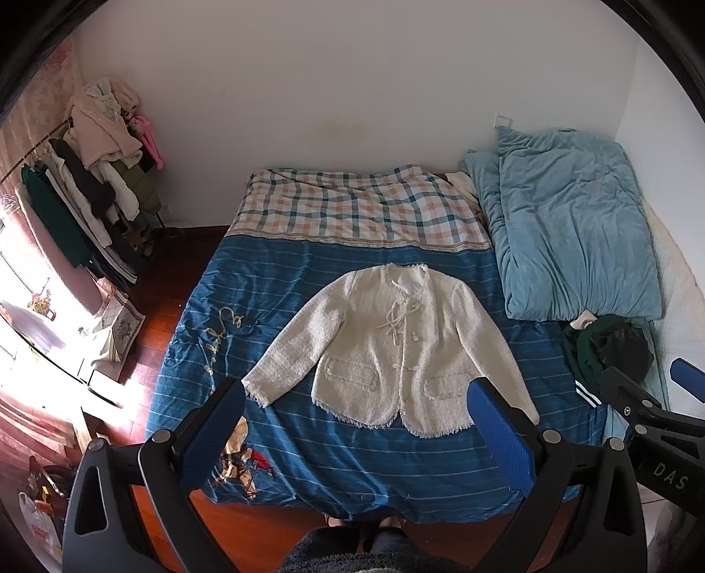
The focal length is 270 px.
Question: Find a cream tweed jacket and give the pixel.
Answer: (x=388, y=347)

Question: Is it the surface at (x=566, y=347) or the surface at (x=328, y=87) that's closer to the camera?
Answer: The surface at (x=566, y=347), by the look of it.

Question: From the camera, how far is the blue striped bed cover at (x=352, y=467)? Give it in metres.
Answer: I'd estimate 0.560 m.

